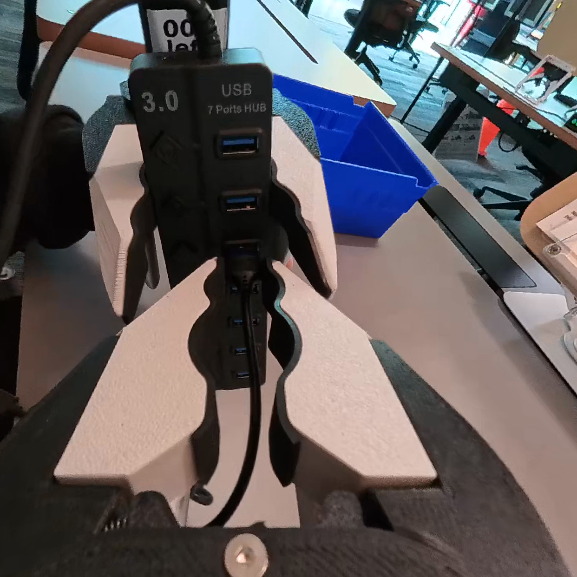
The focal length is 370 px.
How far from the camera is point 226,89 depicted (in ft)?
0.396

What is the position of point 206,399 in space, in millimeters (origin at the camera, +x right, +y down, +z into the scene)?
(-17, 23, 75)

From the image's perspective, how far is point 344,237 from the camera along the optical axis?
51.5cm

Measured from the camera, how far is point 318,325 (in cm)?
9.9

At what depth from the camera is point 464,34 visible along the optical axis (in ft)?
13.734

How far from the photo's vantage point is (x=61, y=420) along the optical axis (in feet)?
0.220

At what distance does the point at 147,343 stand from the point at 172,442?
30 millimetres

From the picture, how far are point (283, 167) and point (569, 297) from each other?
0.614 metres

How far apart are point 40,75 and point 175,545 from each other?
114 mm

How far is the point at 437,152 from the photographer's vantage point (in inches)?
114.15

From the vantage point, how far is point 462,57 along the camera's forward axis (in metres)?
2.084

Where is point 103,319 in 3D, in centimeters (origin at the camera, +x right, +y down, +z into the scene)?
(-15.3, 2.6, 29.0)

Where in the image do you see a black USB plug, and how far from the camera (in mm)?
[241,264], 151 mm

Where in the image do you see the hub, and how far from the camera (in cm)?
[199, 122], 12.5 cm

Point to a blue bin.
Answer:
[354, 165]

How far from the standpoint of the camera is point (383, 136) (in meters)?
0.564

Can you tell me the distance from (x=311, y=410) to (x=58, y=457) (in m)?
0.047
